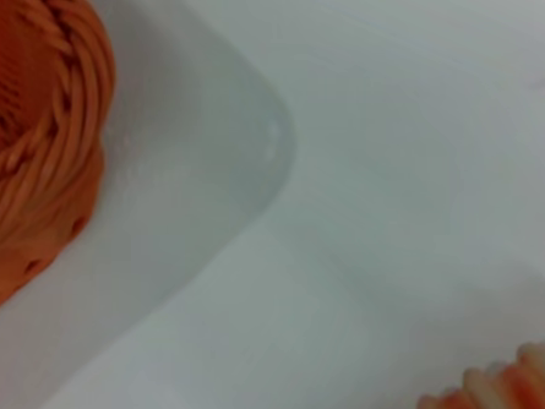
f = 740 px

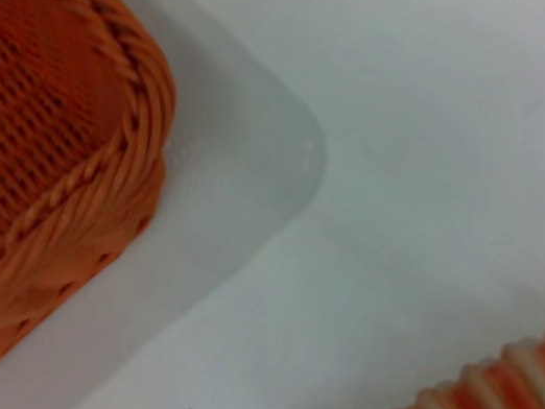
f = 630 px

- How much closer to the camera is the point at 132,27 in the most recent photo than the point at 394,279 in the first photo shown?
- 50 mm
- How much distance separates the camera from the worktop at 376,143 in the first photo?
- Approximately 260 mm
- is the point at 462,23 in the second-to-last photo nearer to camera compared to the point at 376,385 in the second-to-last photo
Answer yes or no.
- No
